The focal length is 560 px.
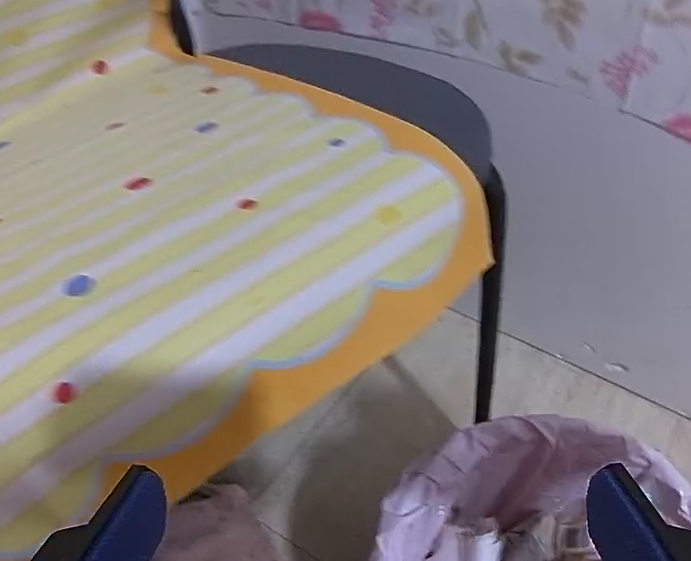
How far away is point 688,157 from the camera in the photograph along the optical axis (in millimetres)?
528

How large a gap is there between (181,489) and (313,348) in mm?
91

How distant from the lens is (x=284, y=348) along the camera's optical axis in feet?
0.839

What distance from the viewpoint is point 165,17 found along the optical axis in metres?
0.526

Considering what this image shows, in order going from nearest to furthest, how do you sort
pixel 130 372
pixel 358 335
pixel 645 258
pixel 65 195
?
pixel 130 372
pixel 358 335
pixel 65 195
pixel 645 258

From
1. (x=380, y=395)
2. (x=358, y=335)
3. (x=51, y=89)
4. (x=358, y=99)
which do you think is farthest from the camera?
(x=380, y=395)

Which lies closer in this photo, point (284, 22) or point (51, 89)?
point (51, 89)

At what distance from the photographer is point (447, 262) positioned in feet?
1.048

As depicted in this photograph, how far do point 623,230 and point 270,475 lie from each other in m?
0.544

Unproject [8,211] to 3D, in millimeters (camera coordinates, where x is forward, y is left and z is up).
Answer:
(311, 215, 47)

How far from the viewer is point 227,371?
0.240 m

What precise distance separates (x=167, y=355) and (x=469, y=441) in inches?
10.01

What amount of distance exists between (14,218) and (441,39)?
524 millimetres

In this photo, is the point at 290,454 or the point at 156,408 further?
the point at 290,454

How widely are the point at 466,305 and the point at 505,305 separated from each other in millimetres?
71

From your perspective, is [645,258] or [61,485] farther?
[645,258]

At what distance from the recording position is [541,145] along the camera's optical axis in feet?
2.093

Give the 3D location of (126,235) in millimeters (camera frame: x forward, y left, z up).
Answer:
(284, 117, 25)

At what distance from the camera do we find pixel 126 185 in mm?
327

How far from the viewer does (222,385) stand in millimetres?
239

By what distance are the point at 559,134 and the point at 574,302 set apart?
0.819 ft

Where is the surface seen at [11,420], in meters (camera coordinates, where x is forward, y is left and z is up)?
(0.199, 0.140, -0.056)

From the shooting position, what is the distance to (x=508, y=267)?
0.776 meters
